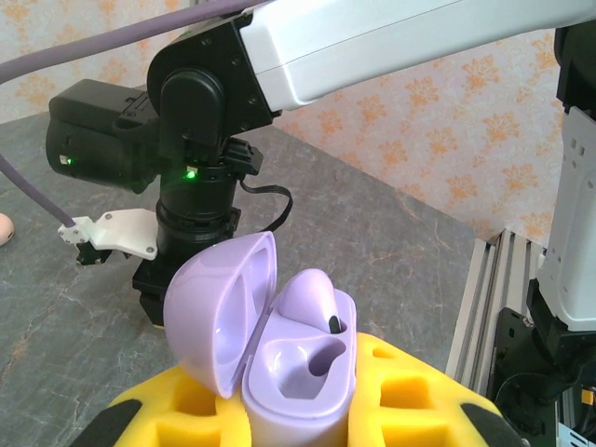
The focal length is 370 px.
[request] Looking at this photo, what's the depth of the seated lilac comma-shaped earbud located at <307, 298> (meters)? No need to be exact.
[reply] About 0.08 m
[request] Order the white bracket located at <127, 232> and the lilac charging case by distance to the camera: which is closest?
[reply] The lilac charging case
